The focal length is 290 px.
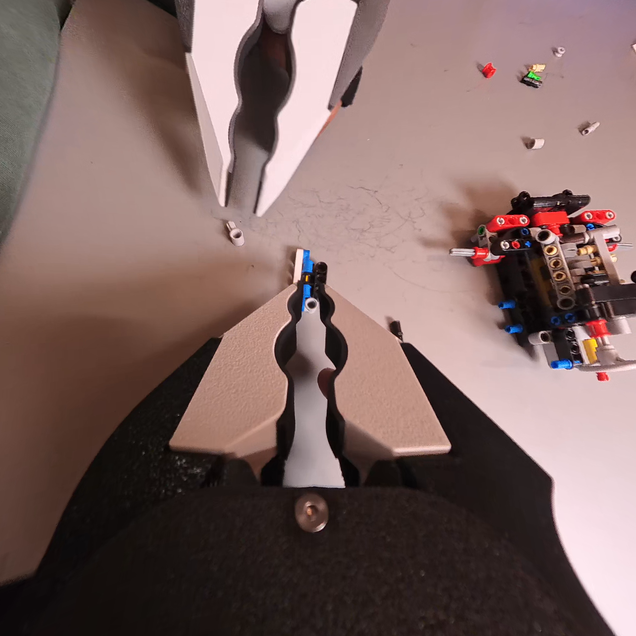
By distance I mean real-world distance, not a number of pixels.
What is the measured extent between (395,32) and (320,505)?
0.348m

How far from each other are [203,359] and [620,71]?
0.444 m

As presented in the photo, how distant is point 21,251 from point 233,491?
198mm

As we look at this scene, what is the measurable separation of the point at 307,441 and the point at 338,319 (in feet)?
0.270

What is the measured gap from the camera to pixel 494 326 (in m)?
0.186

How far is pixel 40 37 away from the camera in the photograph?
17.5cm

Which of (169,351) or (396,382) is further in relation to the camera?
(169,351)

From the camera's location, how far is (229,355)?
8.9cm

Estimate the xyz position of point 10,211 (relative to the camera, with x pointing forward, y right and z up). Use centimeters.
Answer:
(15.8, -17.3, 6.0)

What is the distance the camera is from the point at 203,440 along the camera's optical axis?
0.065m

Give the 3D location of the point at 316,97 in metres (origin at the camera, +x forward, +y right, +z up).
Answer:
(0.136, 0.000, 0.107)

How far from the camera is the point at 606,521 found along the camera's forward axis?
0.164m

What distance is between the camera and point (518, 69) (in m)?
0.253

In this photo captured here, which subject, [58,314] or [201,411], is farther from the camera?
[58,314]

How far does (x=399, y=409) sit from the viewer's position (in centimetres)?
7.3

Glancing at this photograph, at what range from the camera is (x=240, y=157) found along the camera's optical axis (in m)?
0.194

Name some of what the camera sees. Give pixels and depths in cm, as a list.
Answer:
- main model (562,285): 16.3 cm

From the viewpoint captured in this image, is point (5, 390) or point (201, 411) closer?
point (201, 411)
